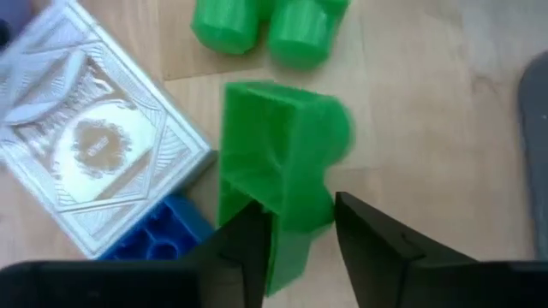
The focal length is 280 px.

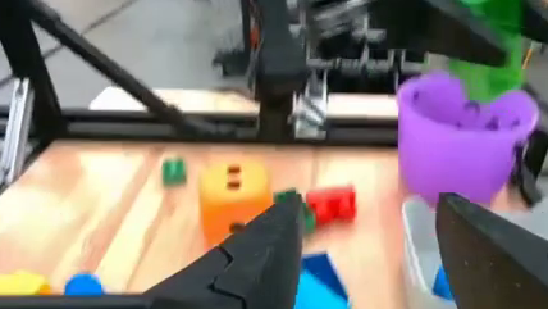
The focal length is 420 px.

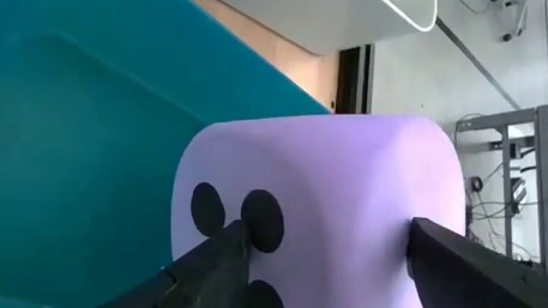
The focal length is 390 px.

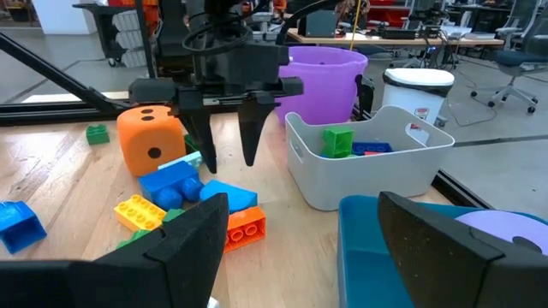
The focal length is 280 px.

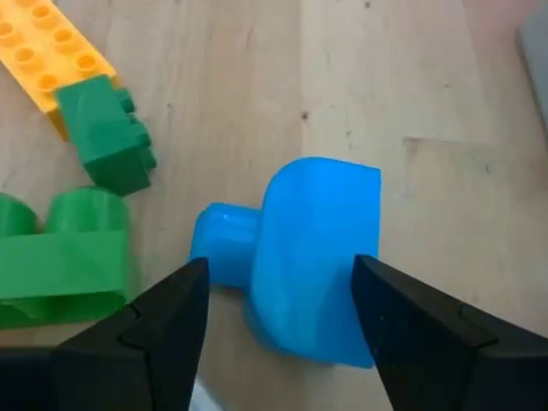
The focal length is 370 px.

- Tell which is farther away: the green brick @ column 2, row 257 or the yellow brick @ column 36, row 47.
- the yellow brick
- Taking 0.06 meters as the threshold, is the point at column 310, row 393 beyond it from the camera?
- yep
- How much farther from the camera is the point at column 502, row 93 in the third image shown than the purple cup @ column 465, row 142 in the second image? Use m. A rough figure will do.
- 2.64 meters
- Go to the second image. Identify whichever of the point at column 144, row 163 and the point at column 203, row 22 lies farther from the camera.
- the point at column 203, row 22
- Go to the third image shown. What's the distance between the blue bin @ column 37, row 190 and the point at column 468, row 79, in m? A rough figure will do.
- 2.92 meters
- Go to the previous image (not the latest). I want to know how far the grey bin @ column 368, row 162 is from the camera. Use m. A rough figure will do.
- 0.30 meters
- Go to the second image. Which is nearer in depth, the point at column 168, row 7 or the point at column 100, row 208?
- the point at column 100, row 208
